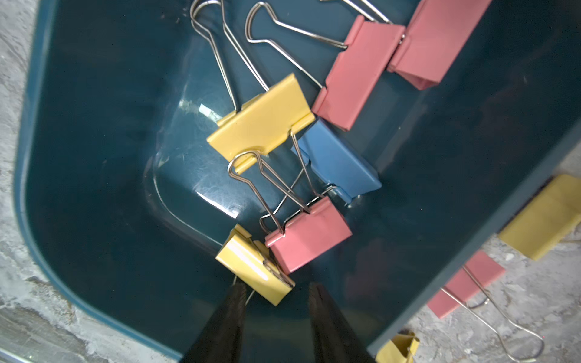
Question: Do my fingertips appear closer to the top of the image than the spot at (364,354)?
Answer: yes

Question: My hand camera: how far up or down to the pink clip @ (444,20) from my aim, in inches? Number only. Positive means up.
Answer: 4.2

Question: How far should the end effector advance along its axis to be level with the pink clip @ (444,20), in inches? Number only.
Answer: 2.2

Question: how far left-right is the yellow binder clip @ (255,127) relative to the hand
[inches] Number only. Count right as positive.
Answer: -0.5

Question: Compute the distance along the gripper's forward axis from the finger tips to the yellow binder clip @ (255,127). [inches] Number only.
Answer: 1.5

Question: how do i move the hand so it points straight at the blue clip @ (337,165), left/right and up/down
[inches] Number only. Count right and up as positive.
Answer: [1.3, 1.6]

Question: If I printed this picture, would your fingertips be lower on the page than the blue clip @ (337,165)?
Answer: yes

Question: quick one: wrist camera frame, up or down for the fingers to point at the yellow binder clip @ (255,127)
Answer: up

